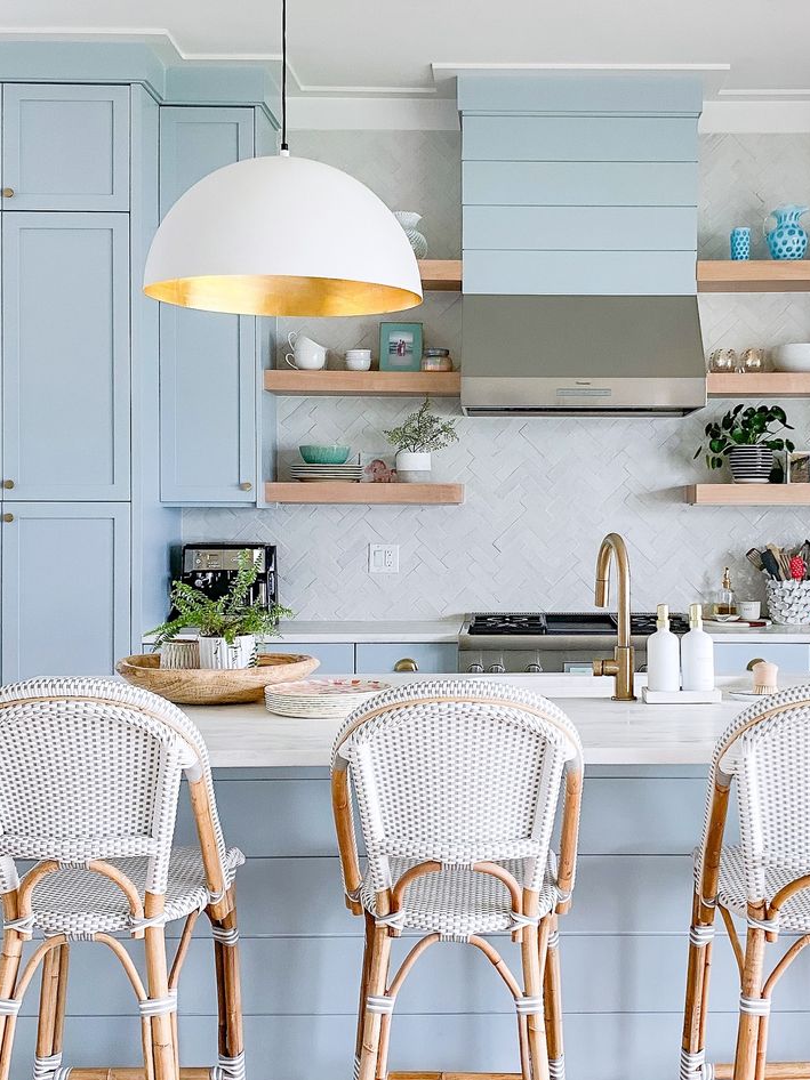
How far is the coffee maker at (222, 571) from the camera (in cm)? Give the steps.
Endpoints: (177, 574), (278, 576)
Actual size ≈ 35.9 cm
Size in pixels = √((278 − 177)² + (576 − 574)²) = 101 px
Focal length ≈ 1250 px
Distance from the camera = focal length × actual size / size in pixels = 1250 × 35.9 / 101 = 444.3 cm
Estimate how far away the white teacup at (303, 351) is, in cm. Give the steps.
Endpoints: (285, 352), (327, 352)
Actual size ≈ 15.3 cm
Size in pixels = 327 − 285 = 42 px
Distance from the camera = focal length × actual size / size in pixels = 1250 × 15.3 / 42 = 455.4 cm
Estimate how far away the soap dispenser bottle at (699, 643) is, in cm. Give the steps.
Endpoints: (696, 603), (698, 693)
Actual size ≈ 19.1 cm
Size in pixels = √((698 − 696)² + (693 − 603)²) = 90 px
Distance from the camera = focal length × actual size / size in pixels = 1250 × 19.1 / 90 = 265.3 cm
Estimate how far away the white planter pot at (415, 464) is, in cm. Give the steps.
Endpoints: (395, 466), (432, 466)
Actual size ≈ 13.6 cm
Size in pixels = 432 − 395 = 37 px
Distance from the camera = focal length × actual size / size in pixels = 1250 × 13.6 / 37 = 459.5 cm
